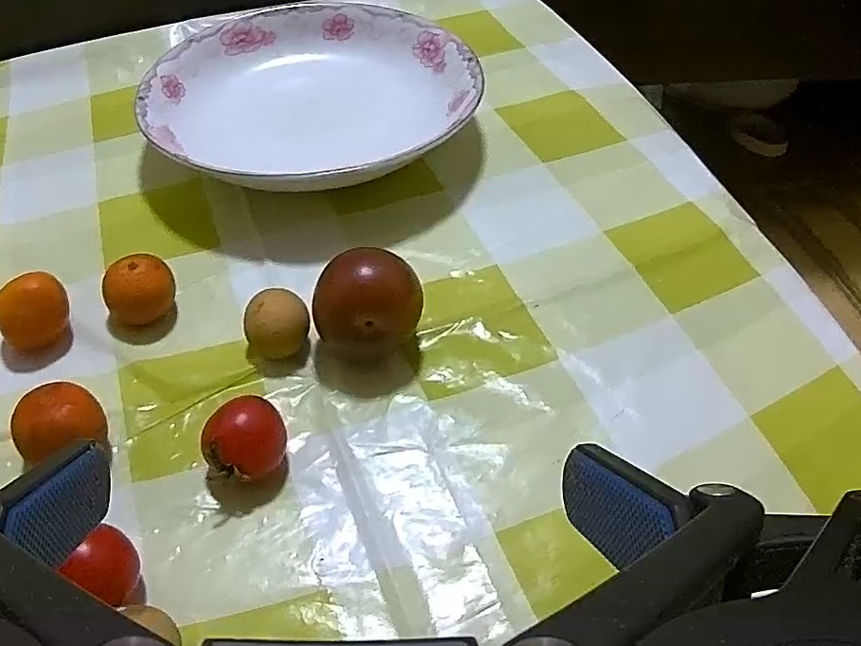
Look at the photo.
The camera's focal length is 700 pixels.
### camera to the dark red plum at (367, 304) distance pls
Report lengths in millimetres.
246mm

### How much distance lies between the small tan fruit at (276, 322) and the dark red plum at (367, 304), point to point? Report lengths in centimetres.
3.6cm

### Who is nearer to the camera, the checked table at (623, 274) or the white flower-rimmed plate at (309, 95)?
the checked table

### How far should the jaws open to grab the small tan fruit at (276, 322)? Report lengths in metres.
0.025m

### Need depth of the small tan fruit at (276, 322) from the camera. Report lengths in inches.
10.2in

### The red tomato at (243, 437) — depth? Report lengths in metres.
0.219m

